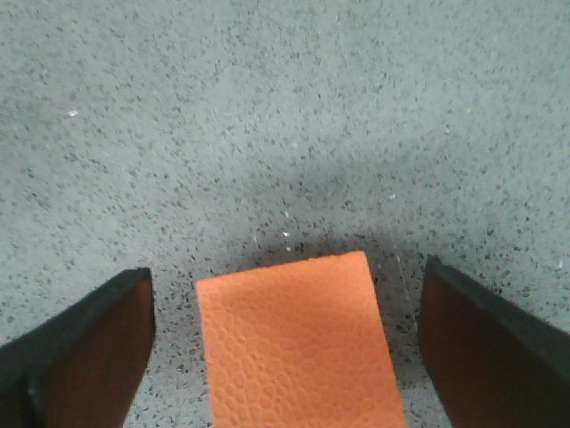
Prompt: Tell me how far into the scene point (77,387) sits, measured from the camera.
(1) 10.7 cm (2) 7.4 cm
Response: 2

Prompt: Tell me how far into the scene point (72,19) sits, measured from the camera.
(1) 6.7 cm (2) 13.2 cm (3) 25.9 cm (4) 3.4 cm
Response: 3

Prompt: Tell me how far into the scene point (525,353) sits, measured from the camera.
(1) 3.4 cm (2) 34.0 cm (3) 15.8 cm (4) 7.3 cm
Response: 4

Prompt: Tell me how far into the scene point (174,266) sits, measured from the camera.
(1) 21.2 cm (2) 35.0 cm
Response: 1

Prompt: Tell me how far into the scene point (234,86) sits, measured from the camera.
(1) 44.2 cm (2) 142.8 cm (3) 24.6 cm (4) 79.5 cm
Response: 3

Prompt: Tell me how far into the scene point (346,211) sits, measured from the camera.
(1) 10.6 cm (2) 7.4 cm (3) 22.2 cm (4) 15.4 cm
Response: 3

